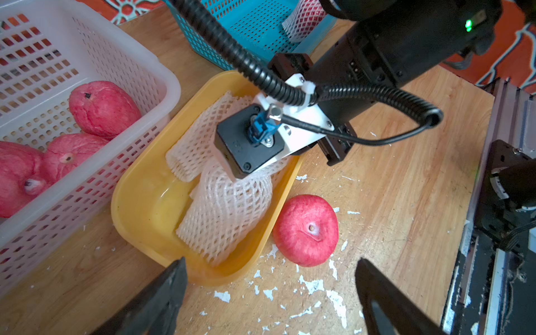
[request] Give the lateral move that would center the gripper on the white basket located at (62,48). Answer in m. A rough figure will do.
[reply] left: 0.31 m
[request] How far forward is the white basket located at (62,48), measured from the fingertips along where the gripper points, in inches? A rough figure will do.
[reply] 10 in
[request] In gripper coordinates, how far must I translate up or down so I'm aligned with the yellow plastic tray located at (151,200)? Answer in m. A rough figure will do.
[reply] down: 0.06 m
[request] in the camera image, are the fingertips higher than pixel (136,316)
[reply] yes
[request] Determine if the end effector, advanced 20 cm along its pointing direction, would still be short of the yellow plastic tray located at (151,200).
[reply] no
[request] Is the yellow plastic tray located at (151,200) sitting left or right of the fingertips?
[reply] left
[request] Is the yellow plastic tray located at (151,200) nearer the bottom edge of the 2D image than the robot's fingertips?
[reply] no
